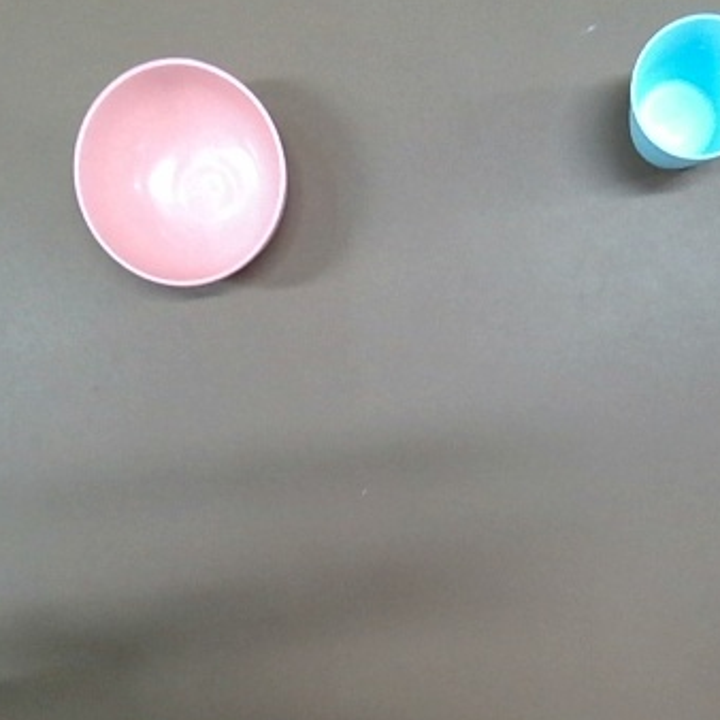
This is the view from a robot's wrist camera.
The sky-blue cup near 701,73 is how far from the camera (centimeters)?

Estimated at 50.7 cm.

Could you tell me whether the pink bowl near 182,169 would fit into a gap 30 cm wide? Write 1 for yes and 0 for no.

1

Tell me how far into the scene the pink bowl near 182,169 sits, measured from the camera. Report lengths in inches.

The camera is 21.4 in from the pink bowl near 182,169.

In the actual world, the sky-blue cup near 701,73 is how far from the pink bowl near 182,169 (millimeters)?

roughly 340 mm

